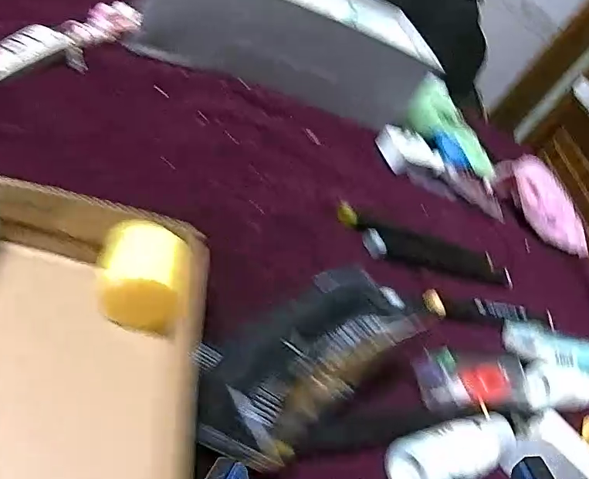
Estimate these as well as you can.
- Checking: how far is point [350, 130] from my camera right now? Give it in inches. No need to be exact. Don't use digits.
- Eighteen inches.
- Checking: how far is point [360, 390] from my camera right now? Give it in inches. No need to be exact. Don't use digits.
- Ten inches.
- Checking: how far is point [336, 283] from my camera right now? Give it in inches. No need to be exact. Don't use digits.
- Eight inches.
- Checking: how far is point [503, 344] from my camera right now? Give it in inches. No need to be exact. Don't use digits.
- Thirteen inches.
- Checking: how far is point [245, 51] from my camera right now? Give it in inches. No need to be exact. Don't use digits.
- Sixteen inches.
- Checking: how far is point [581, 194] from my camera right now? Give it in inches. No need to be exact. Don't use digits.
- Forty-four inches.
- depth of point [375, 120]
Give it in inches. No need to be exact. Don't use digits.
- Eighteen inches.
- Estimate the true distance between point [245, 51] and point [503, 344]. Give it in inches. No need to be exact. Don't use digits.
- Thirteen inches.
